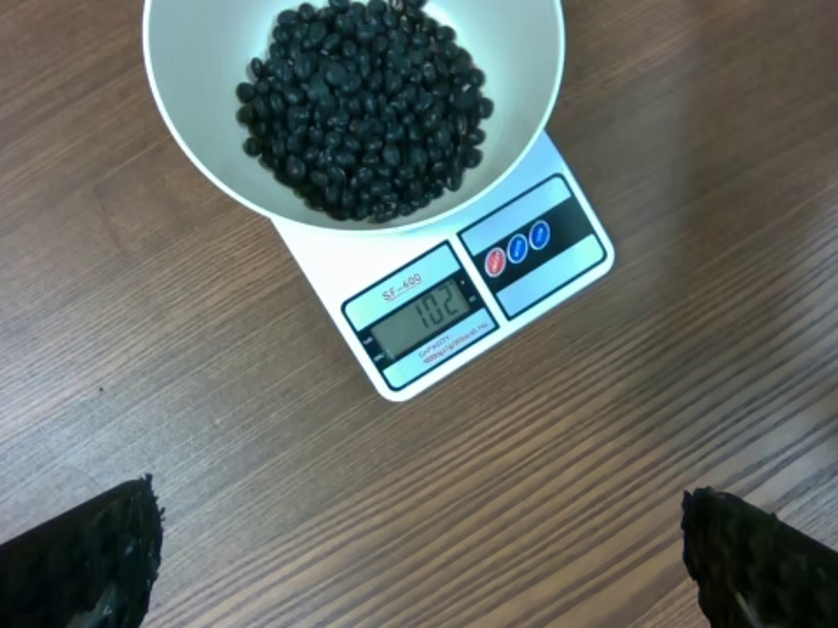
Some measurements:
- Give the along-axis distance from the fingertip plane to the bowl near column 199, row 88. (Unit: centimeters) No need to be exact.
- 20 cm from the fingertips.
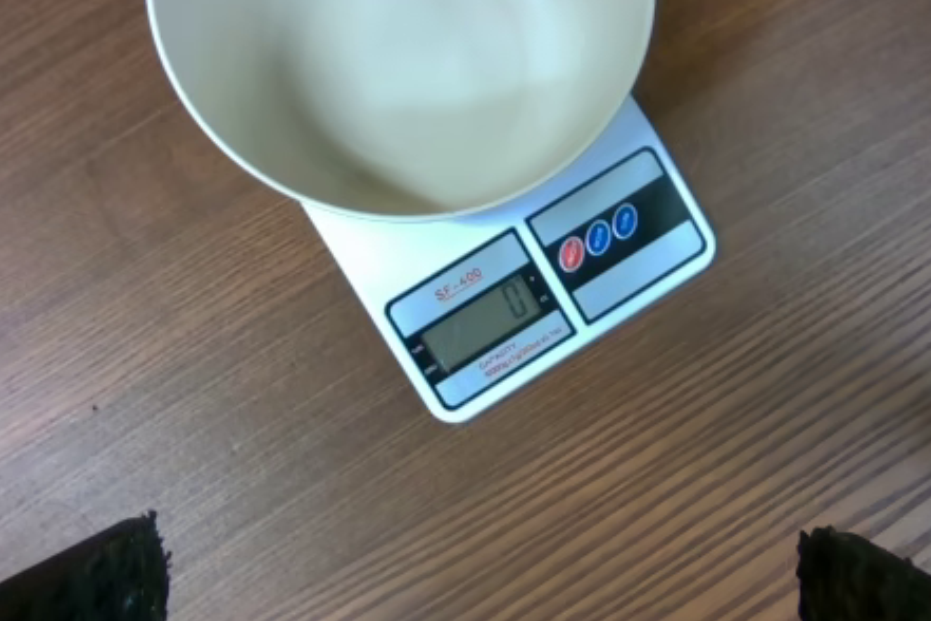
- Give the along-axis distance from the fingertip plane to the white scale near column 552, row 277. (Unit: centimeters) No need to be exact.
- 21 cm from the fingertips.
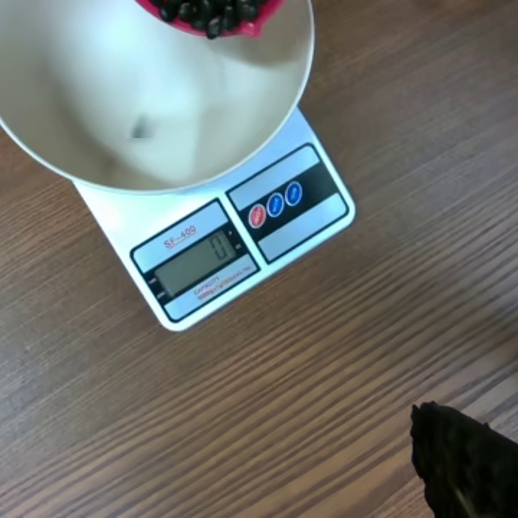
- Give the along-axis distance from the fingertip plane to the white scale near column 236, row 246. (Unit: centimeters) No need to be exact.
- 21 cm from the fingertips.
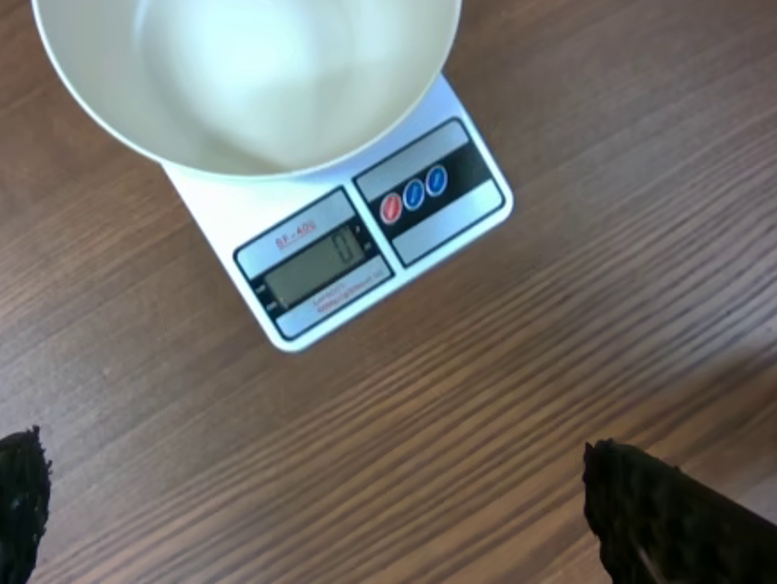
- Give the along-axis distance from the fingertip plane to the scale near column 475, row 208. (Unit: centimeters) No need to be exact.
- 22 cm from the fingertips.
